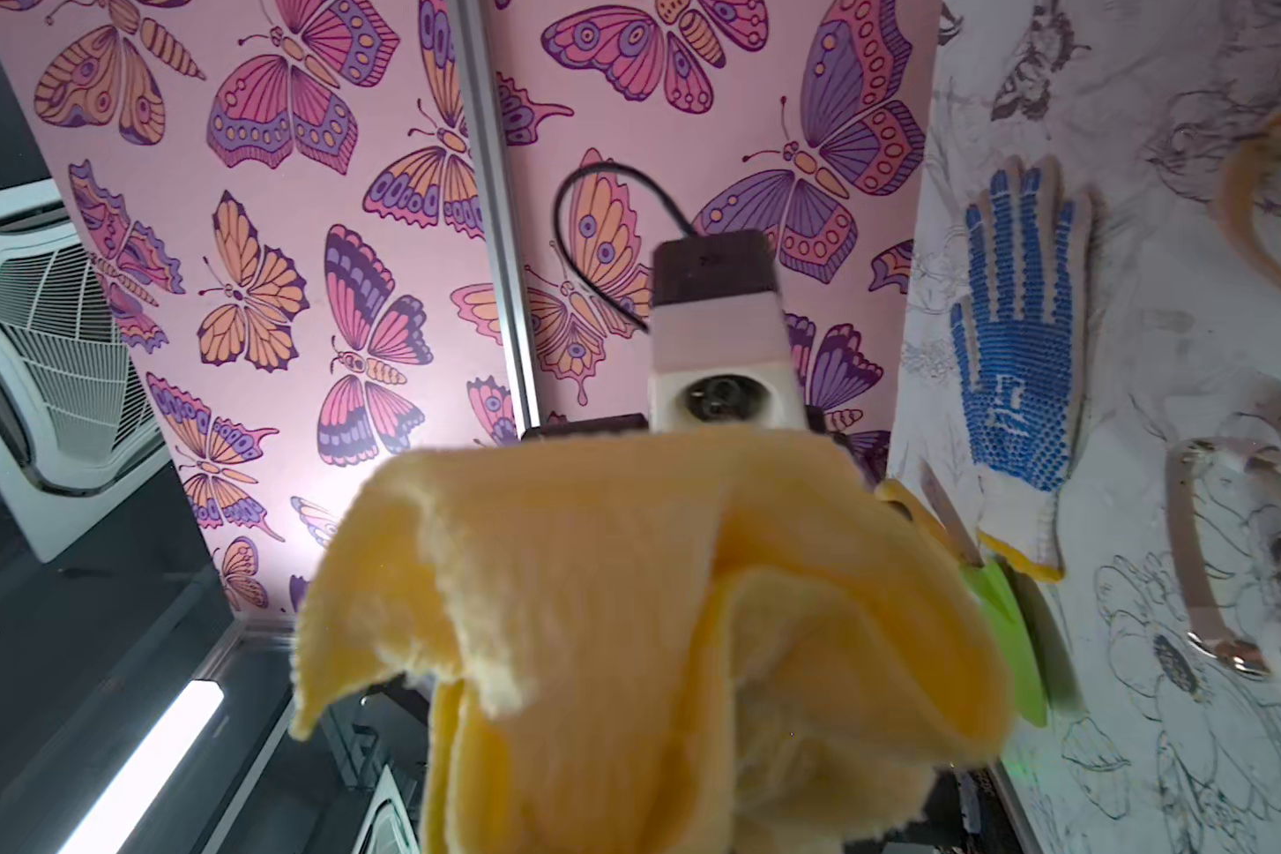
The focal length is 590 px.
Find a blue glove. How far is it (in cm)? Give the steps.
Position in the image: (1020, 319)
Edge pixels: (1007, 557), (1025, 173)
Size in the image = sqrt((1025 - 1007)^2 + (557 - 173)^2) = 384 px
True size: about 21.1 cm
Depth = focal length * true size / size in the image = 590 * 21.1 / 384 = 32.4 cm
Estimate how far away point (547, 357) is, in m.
0.70
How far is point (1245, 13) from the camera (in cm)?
20.8
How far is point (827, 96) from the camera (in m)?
0.55
